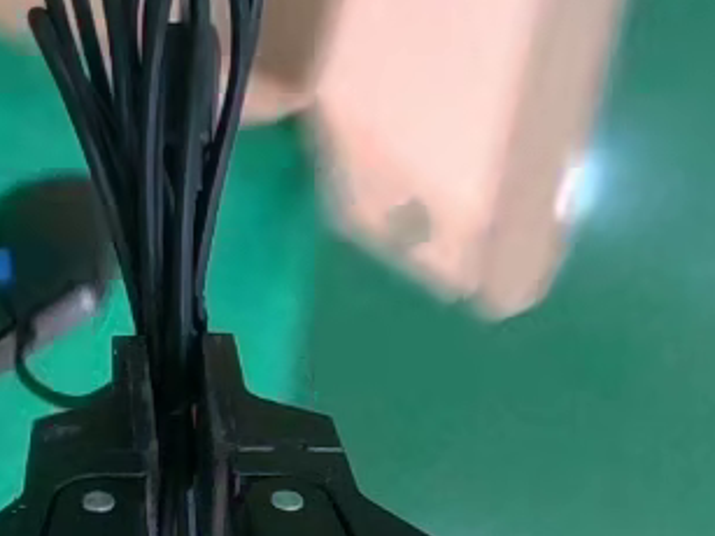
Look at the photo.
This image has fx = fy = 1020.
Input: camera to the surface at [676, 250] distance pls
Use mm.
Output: 679
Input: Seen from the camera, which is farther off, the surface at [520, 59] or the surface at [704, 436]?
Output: surface at [704, 436]
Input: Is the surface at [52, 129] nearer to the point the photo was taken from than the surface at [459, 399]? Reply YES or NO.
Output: YES
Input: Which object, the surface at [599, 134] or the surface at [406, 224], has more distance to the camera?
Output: surface at [599, 134]
